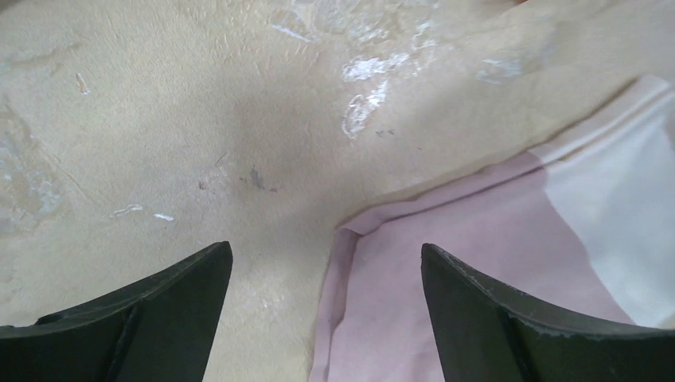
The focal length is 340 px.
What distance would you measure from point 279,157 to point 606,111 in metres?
0.181

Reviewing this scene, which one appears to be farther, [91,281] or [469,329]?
[91,281]

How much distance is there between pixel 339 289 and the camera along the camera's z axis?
19.9 centimetres

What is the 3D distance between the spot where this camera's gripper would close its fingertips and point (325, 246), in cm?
4.4

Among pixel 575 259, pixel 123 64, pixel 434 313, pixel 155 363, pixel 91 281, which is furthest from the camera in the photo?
pixel 575 259

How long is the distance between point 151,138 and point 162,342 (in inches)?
4.51

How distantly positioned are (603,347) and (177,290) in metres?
0.098

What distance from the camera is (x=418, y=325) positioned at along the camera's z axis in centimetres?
21.0

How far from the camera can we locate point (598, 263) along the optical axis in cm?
21.1

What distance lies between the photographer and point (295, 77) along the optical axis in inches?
6.71

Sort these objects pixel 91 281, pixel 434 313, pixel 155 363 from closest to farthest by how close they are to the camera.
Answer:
pixel 155 363 → pixel 434 313 → pixel 91 281

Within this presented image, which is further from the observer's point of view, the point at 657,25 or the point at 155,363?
the point at 657,25

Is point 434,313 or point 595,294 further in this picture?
point 595,294

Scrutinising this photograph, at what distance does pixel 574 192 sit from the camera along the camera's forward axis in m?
0.198

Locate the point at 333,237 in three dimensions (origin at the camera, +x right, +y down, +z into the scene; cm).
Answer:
(-0.4, 2.5, 19.1)

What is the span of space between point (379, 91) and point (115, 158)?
0.138 m

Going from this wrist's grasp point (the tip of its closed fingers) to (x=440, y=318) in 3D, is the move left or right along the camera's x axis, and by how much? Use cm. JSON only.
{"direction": "right", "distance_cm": 4.2}

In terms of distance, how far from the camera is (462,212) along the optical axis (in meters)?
0.195

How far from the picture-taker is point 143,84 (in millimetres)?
165

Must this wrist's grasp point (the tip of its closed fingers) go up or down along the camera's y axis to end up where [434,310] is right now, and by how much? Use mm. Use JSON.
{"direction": "down", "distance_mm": 19}

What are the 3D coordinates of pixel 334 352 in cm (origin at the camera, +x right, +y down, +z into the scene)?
(-0.4, 9.8, 20.9)

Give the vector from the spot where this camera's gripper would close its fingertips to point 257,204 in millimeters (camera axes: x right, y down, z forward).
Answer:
(-38, -18, 35)

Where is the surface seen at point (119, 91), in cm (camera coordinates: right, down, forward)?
(-10.7, -4.9, 16.4)

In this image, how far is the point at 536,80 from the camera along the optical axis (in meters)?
0.182

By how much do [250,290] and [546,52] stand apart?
206 millimetres

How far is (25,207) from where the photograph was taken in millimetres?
173

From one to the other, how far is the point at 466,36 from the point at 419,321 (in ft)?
0.535
